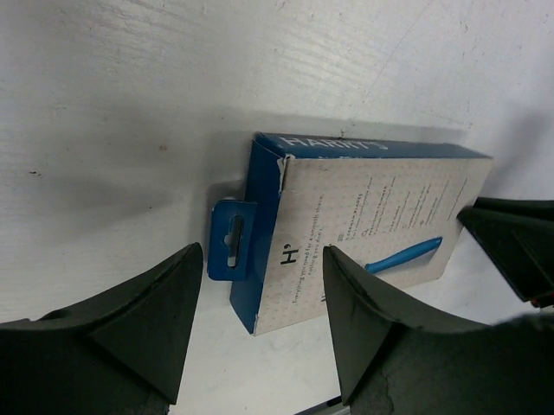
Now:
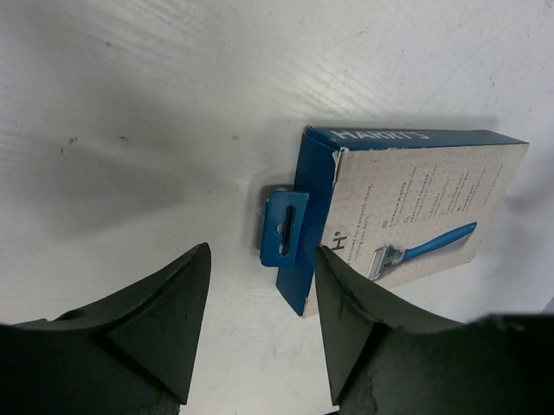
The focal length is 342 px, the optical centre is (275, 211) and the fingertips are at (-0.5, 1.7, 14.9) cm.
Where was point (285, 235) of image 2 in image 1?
[233, 247]
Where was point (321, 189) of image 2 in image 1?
[268, 199]
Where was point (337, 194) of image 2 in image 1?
[284, 204]
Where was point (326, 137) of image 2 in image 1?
[274, 143]
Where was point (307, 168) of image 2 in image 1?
[256, 176]
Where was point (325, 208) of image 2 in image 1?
[272, 219]
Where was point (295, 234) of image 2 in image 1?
[244, 246]
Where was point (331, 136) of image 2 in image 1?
[279, 142]
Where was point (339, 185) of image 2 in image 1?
[286, 194]
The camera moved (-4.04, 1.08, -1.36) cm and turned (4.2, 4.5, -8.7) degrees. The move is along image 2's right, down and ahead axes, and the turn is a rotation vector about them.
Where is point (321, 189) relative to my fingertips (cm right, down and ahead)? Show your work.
Same point in image 1: (268, 199)
Lens distortion: small
Corrected for the turn = (268, 199) rotated by (-4.2, -4.5, 8.7) degrees = (241, 221)
Parallax in x = 241 - 321 = -80 px
Pixels from centre = 241 - 275 = -34 px
Depth = (focal length * move right - pixels from centre * move ahead) / parallax = (342 * (-4.04) - (-34) * (-1.36)) / (-80) = (-1381.68 - 46.24) / (-80) = -1427.92 / (-80) = 17.8 cm
Right of the camera = (x - centre x) * depth / focal length = (321 - 275) * 17.8 / 342 = 2.4 cm
Down from the camera = (y - centre y) * depth / focal length = (189 - 211) * 17.8 / 342 = -1.1 cm
Offset = (right, down, depth) - fingertips = (2.4, -1.1, 17.8) - (-0.5, 1.7, 14.9) = (2.9, -2.8, 2.9) cm
Is that point where the fingertips would close? no
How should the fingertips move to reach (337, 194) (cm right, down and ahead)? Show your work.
Same point in image 1: (284, 204)
Lens distortion: small
Corrected for the turn = (284, 204) rotated by (-4.2, -4.5, 8.7) degrees = (256, 228)
Parallax in x = 256 - 337 = -81 px
Pixels from centre = 256 - 275 = -19 px
Depth = (focal length * move right - pixels from centre * move ahead) / parallax = (342 * (-4.04) - (-19) * (-1.36)) / (-81) = (-1381.68 - 25.84) / (-81) = -1407.52 / (-81) = 17.4 cm
Right of the camera = (x - centre x) * depth / focal length = (337 - 275) * 17.4 / 342 = 3.2 cm
Down from the camera = (y - centre y) * depth / focal length = (194 - 211) * 17.4 / 342 = -0.9 cm
Offset = (right, down, depth) - fingertips = (3.2, -0.9, 17.4) - (-0.5, 1.7, 14.9) = (3.7, -2.6, 2.5) cm
Is that point where the fingertips would close? no
